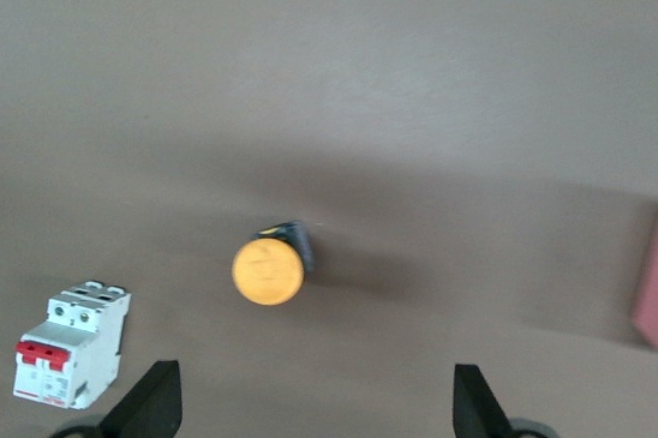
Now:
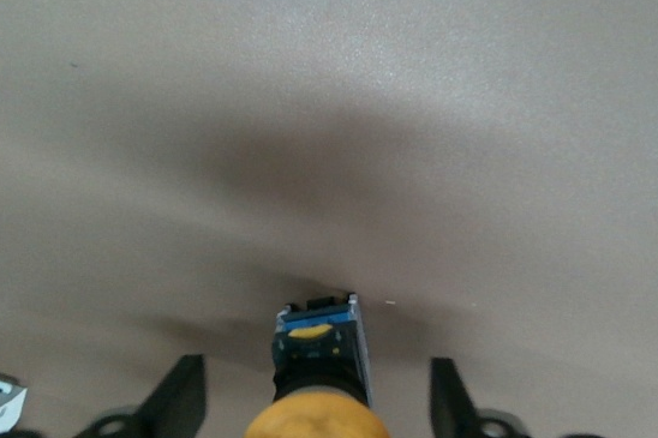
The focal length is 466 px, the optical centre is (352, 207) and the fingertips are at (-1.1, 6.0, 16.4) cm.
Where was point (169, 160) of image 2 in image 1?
[203, 178]
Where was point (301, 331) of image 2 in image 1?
[266, 232]
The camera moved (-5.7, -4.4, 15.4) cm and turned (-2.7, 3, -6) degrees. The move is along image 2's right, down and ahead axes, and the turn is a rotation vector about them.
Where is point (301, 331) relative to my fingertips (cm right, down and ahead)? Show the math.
Same point in image 1: (266, 232)
Lens distortion: small
With the camera's turn undone = (266, 232) rotated by (2.7, -3, 6) degrees = (240, 200)
Shift in y = 200 - 331 = -131 px
Pixels from centre = 200 - 207 = -7 px
Depth = (focal length × move down - pixels from centre × move ahead) / shift = (466 × (-4.4) - (-7) × 15.4) / (-131) = (-2050.4 - (-107.8)) / (-131) = -1942.6 / (-131) = 14.8 cm
Right of the camera = (x - centre x) × depth / focal length = (301 - 352) × 14.8 / 466 = -1.6 cm
Down from the camera = (y - centre y) × depth / focal length = (331 - 207) × 14.8 / 466 = 3.9 cm
Offset = (right, down, depth) - fingertips = (-1.6, 3.9, 14.8) - (-1.1, 6.0, 16.4) = (-0.5, -2.1, -1.6) cm
Between the fingers? no
